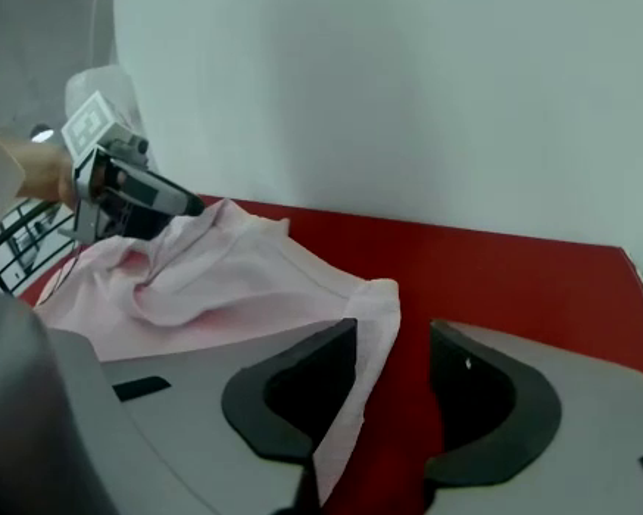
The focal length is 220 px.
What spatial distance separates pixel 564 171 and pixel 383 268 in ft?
0.578

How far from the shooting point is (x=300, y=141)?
26.2 cm

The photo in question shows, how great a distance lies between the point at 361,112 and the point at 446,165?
100mm

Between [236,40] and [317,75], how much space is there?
0.163 meters

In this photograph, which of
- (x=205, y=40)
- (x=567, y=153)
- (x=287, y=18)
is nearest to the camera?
(x=567, y=153)

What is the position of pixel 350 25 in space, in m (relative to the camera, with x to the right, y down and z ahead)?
(0.012, -0.206, 0.137)

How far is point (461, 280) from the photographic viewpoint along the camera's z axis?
14.8 centimetres

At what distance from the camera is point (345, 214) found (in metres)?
0.281

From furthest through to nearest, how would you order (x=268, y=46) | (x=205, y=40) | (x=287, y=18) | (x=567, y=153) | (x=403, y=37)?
1. (x=205, y=40)
2. (x=268, y=46)
3. (x=287, y=18)
4. (x=403, y=37)
5. (x=567, y=153)

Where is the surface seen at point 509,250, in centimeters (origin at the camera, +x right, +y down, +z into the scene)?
(15.6, 0.1, 14.5)

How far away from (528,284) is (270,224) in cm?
27.8

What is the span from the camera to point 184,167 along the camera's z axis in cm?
58.2

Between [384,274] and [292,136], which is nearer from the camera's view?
[384,274]

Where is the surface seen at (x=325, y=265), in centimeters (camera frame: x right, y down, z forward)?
(0.4, 0.7, 20.4)

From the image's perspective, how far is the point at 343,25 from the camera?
14.1cm

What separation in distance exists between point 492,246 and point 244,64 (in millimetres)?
375

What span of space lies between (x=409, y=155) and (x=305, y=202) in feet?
0.582

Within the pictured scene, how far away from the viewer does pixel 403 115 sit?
16.3 centimetres

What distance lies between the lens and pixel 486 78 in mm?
101

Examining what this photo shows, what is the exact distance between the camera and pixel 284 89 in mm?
227

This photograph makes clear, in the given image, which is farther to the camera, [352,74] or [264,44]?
[264,44]

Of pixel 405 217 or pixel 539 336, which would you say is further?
pixel 405 217

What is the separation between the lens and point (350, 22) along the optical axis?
0.443 ft
